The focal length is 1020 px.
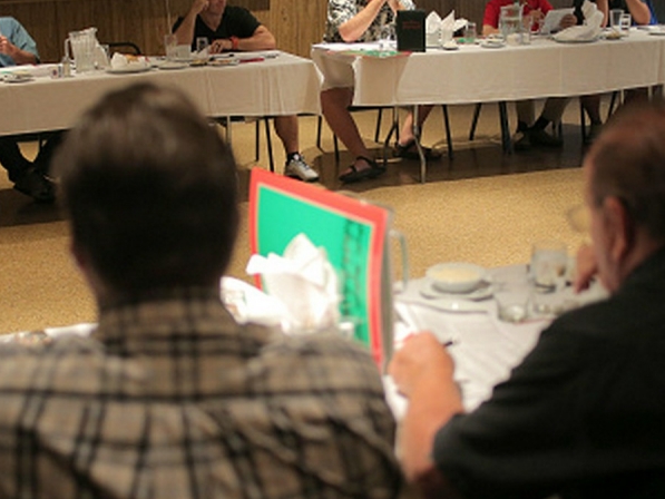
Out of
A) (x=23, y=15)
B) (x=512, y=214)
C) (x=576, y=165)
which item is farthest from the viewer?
(x=23, y=15)

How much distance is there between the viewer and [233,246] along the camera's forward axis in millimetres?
1163

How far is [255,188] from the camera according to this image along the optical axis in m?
1.98

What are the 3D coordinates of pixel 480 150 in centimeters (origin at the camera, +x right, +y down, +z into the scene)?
(99, -66, 687)

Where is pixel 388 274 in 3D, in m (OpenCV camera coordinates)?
(0.09, 0.04, 1.70)

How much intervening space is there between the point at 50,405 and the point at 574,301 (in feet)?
4.13

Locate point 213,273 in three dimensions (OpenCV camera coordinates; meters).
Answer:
(-0.13, 0.03, 1.11)

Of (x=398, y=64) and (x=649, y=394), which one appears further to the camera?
(x=398, y=64)

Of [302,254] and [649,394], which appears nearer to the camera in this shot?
[649,394]

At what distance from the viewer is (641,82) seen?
234 inches

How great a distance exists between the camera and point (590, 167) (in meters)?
1.34

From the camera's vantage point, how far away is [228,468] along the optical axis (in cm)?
103

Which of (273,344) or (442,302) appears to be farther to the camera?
(442,302)

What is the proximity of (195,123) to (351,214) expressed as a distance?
0.60m

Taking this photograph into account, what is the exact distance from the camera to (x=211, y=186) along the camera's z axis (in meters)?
1.10

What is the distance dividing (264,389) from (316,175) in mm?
5160

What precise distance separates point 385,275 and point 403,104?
13.2ft

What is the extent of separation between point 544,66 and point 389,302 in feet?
14.2

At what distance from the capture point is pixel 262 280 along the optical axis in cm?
198

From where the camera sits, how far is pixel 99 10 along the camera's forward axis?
784 centimetres

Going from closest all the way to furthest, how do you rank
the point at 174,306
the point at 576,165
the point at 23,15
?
the point at 174,306, the point at 576,165, the point at 23,15

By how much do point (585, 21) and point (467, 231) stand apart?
1.88 metres

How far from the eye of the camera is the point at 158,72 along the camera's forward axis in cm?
533
